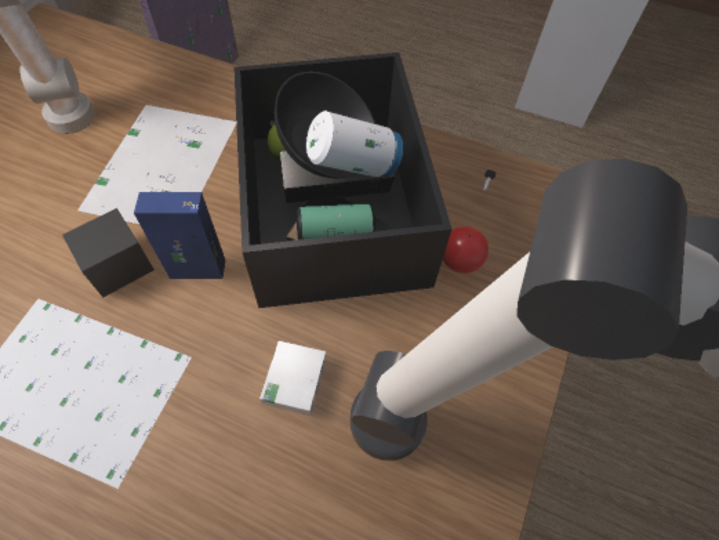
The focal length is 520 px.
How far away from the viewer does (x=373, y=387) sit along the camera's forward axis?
25.58 inches

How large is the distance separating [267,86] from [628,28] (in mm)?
1588

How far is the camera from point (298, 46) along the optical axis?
2.59m

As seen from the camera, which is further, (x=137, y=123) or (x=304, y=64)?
(x=137, y=123)

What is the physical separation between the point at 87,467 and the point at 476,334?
0.62 metres

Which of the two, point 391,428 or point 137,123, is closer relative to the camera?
point 391,428

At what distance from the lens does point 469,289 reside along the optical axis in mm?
901

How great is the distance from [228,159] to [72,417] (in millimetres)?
549

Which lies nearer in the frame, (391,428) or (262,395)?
(391,428)

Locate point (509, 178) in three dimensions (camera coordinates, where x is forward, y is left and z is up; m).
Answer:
(1.033, -0.292, 0.177)

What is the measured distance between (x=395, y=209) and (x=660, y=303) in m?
0.73

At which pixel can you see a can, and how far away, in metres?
(334,220), 0.820 metres

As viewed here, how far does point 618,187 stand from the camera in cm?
30.8

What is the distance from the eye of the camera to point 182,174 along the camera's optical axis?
101.7cm

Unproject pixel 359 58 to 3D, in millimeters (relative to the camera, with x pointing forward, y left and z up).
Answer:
(948, 1, 381)

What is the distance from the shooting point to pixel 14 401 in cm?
77.3

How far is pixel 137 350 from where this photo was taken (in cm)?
82.3

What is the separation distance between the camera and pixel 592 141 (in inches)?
90.29

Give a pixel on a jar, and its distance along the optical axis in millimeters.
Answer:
(353,145), 777 millimeters
